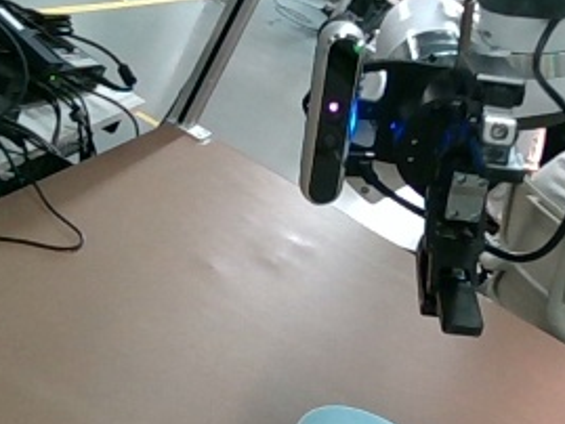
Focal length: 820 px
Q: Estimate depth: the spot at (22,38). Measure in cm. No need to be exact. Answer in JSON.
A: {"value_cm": 120}
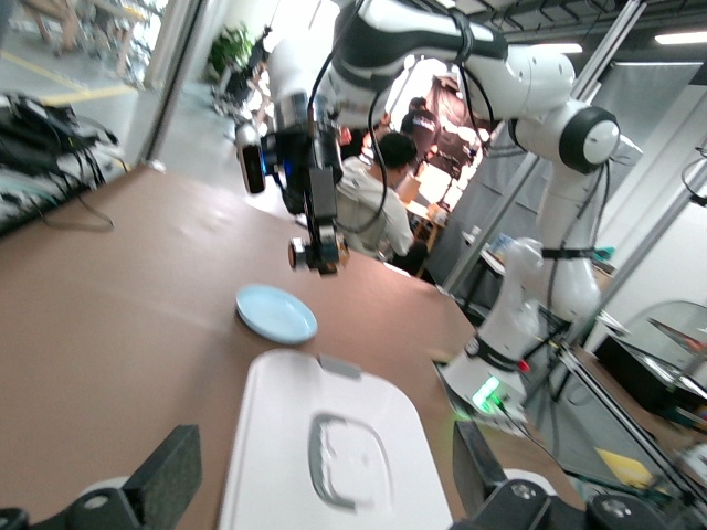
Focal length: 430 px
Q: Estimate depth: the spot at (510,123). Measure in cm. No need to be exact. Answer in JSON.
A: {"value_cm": 82}
